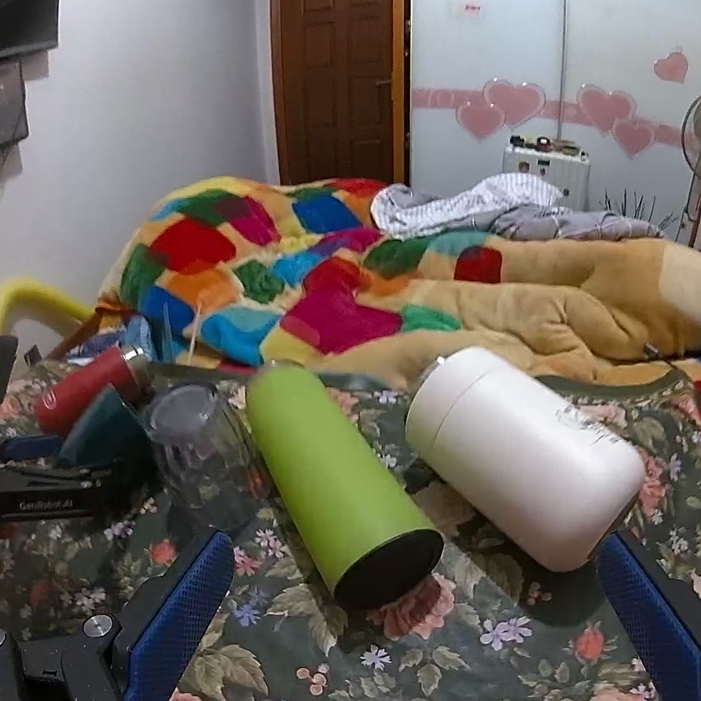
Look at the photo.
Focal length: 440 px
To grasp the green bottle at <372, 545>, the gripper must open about six centimetres.
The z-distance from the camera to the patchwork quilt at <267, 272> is seventy-seven centimetres.
